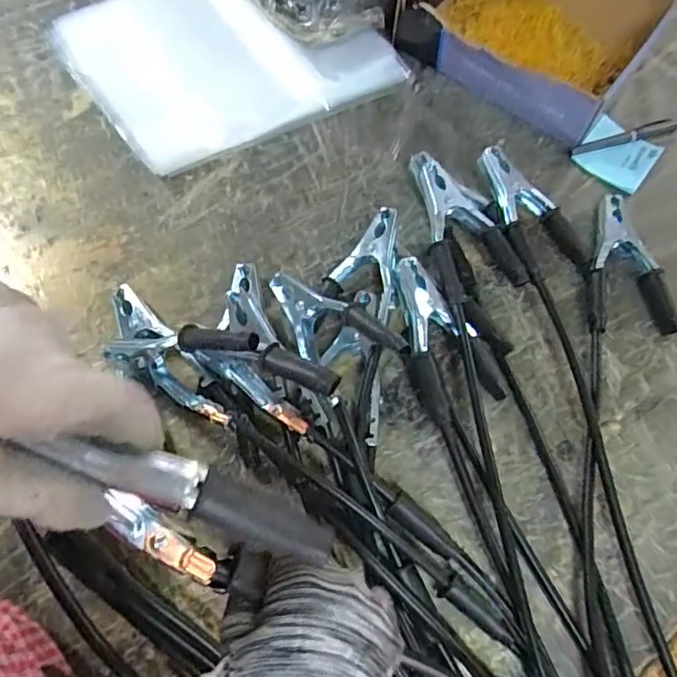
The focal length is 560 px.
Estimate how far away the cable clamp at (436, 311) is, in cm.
49.7
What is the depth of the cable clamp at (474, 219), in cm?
54.0
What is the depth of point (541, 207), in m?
0.54
